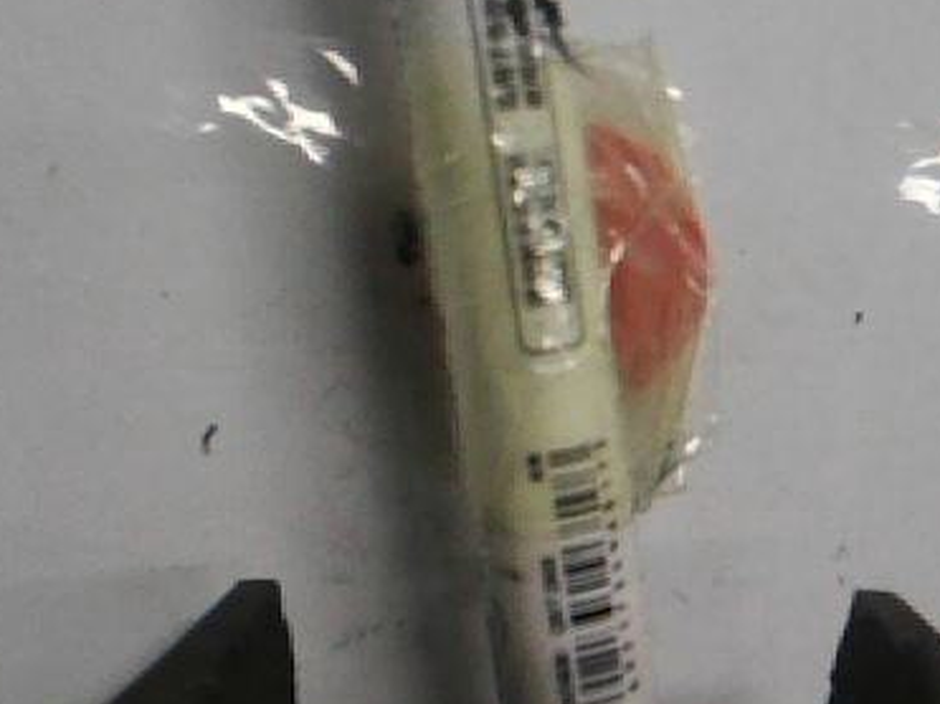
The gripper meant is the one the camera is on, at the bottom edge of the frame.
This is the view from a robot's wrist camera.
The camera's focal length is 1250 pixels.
[request] The gripper should point straight at the slim white cylindrical marker pen at (495, 122). How far must it move in each in-plane direction (m)?
[reply] left by 0.006, then up by 0.050
[request] Tell me how much farther the gripper must advance to line up with the slim white cylindrical marker pen at (495, 122). I need it in m. Digits only.
[reply] 0.010
